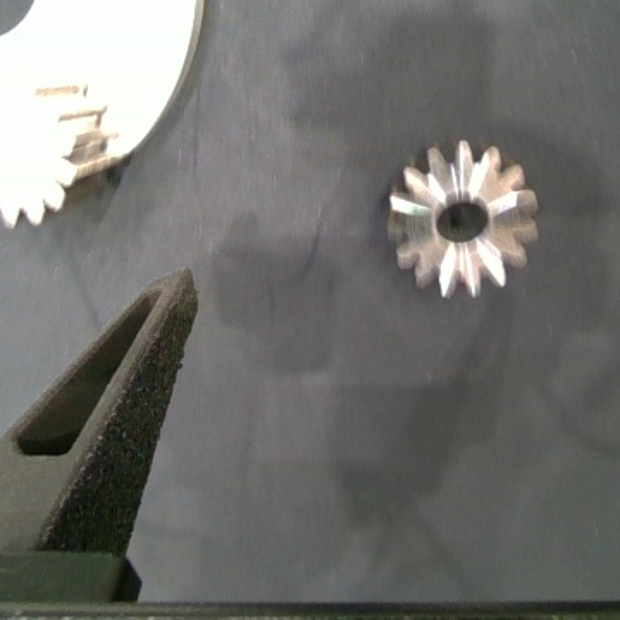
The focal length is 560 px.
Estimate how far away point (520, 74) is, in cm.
16.4
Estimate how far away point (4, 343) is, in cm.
21.5
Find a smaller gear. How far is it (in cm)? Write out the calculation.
Pixel: (462, 223)
Edge pixels: (390, 219), (534, 219)
Apparent size = 534 − 390 = 144 px
True size ≈ 4.1 cm
Depth = focal length × true size / apparent size = 560 × 4.1 / 144 = 15.9 cm
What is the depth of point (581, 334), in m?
0.197
